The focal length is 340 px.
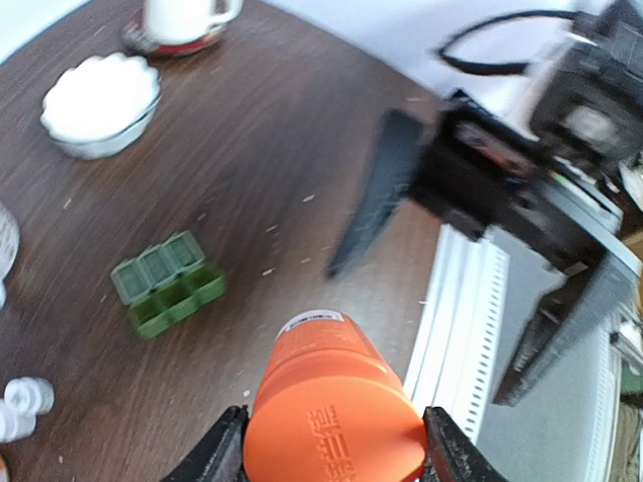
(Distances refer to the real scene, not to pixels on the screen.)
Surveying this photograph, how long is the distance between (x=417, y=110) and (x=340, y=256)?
0.495 m

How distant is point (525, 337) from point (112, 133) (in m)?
0.384

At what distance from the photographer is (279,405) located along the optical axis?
0.288 ft

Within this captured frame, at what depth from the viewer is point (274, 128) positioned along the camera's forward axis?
418 millimetres

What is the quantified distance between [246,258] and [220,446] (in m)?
0.277

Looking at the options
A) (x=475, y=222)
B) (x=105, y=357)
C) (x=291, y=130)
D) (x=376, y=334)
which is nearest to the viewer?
(x=475, y=222)

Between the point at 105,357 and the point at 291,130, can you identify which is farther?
the point at 291,130

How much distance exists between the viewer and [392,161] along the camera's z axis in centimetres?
13.6

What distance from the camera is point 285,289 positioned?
343 mm

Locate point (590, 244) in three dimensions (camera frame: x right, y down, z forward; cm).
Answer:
(12.0, 0.1, 12.0)

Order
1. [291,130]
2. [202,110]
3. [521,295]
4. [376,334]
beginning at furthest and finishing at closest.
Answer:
[521,295] > [291,130] > [202,110] > [376,334]

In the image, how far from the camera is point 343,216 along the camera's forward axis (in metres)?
0.402

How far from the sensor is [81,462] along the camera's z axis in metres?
0.207

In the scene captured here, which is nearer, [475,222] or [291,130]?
[475,222]

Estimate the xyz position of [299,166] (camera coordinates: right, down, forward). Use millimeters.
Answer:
(-27, -90, 407)

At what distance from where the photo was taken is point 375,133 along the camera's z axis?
1.571 feet

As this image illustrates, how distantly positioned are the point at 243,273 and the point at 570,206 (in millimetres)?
287

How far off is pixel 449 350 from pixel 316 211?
0.761ft

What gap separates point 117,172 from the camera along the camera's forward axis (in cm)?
32.3

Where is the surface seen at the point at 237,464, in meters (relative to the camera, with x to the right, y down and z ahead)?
(-0.024, 0.063, 0.081)

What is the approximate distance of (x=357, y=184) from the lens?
0.428m

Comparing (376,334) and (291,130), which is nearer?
(376,334)

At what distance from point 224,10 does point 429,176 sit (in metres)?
0.459
